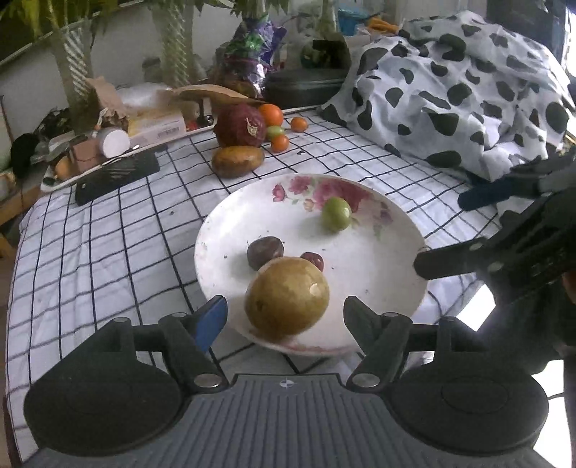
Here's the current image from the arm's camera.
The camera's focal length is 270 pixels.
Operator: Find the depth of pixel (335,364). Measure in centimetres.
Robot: Depth: 17.7 cm.
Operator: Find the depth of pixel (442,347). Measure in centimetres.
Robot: Depth: 6.8 cm.
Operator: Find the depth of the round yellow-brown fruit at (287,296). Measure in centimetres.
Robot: Depth: 15.2 cm.
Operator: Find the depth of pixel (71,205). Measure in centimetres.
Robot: Depth: 30.7 cm.
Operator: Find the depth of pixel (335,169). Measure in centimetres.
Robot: Depth: 36.0 cm.
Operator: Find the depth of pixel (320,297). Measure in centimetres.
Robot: Depth: 15.8 cm.
